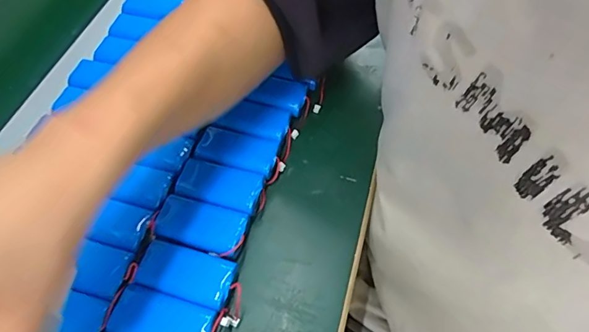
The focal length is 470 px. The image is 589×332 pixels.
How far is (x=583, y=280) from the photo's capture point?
0.710ft

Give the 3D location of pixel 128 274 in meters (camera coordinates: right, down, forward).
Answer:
(-0.117, 0.076, 0.331)

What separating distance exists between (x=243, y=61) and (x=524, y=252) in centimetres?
21.3

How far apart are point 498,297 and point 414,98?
12.7 cm

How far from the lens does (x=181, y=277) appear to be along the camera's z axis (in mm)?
337

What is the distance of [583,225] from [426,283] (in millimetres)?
153

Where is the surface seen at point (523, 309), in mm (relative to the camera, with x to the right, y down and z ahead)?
(128, 80, 263)

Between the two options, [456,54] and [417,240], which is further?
[417,240]

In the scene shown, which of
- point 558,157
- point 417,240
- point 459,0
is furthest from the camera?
point 417,240

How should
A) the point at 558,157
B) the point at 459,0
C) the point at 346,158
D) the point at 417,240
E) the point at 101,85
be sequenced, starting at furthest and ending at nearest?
the point at 346,158 > the point at 417,240 > the point at 101,85 > the point at 459,0 > the point at 558,157

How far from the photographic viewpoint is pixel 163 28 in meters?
0.320

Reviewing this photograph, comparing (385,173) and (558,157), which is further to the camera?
(385,173)

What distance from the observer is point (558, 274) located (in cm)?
22.8

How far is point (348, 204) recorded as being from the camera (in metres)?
0.385

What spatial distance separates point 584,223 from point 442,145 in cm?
8.5

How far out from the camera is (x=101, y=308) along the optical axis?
31.8 cm

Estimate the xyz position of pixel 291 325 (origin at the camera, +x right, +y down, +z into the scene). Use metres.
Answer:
(-0.002, 0.113, 0.334)

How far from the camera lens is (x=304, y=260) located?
1.173 ft

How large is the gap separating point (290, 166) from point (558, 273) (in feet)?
0.745

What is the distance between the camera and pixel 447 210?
0.288 m

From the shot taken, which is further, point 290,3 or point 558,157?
point 290,3

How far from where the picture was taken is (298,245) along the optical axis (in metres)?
0.363

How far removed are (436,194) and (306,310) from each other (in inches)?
5.00
